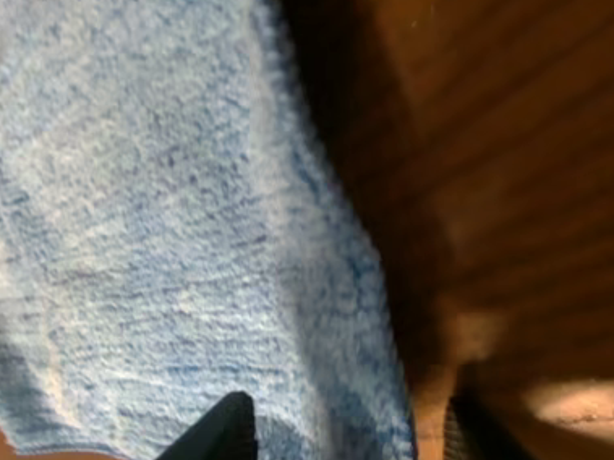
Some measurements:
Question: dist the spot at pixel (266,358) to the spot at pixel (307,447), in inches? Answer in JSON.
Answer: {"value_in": 0.9}

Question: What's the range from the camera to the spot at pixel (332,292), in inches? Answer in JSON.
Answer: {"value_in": 3.7}

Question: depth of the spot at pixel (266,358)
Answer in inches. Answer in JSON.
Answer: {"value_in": 4.6}

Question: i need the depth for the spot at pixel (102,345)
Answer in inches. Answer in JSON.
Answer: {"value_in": 6.7}

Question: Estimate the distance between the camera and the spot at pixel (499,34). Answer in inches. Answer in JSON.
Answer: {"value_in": 2.6}

